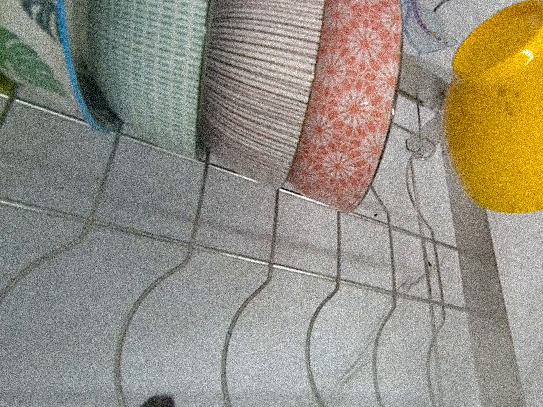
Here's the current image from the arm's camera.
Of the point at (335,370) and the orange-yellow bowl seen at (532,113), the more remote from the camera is the point at (335,370).
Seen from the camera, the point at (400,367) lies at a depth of 27.2 centimeters.
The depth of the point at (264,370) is 23.9 centimeters.
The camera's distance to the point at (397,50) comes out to 17.8 centimeters.
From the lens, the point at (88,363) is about 21.2 centimeters away.
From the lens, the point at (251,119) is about 17.6 centimeters away.
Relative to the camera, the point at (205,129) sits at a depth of 19.4 centimeters.
